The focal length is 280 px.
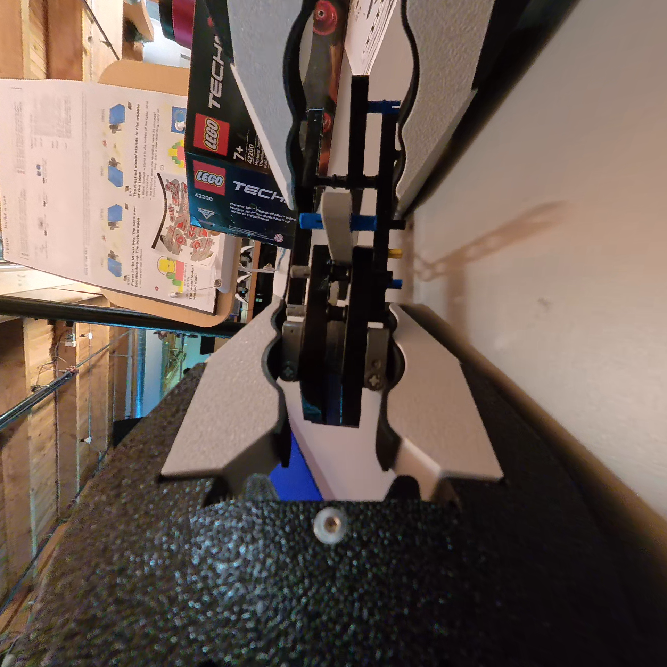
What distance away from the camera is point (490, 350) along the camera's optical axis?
9.4 cm

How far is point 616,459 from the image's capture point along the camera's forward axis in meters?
0.062

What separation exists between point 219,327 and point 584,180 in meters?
0.854

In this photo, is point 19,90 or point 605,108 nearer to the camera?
point 605,108

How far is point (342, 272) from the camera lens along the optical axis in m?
0.109

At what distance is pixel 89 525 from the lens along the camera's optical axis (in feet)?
0.174

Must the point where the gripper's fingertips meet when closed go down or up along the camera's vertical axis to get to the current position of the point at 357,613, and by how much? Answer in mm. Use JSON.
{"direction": "down", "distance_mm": 55}

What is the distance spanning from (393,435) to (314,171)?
0.138m

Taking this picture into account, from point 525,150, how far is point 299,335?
0.314 feet

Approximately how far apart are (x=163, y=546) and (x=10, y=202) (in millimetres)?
719

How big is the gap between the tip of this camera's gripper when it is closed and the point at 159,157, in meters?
0.416

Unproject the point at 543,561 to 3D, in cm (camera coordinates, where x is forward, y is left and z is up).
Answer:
(4.8, -3.6, -3.9)

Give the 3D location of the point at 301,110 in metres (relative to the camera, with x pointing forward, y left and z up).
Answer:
(0.115, 0.013, 0.092)

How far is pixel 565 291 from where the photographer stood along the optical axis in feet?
0.244

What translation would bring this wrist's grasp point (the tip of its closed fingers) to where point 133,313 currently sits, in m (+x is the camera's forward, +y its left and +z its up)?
(0.598, 0.535, 0.038)

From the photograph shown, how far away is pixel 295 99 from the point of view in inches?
4.29

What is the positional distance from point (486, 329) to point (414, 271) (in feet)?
0.172

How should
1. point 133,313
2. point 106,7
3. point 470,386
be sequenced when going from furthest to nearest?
1. point 106,7
2. point 133,313
3. point 470,386

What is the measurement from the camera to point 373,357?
0.330 feet

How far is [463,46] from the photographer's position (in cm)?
8.6

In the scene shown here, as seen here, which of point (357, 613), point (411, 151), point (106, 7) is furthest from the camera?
point (106, 7)

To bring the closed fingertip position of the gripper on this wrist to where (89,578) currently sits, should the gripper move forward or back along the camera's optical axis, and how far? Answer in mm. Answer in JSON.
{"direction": "back", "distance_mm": 106}

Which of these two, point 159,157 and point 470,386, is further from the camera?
point 159,157

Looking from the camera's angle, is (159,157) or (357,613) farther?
(159,157)

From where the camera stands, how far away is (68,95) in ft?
1.317

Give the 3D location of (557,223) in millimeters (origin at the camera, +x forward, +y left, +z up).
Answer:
(78, -62, 31)

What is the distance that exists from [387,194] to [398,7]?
0.496 feet
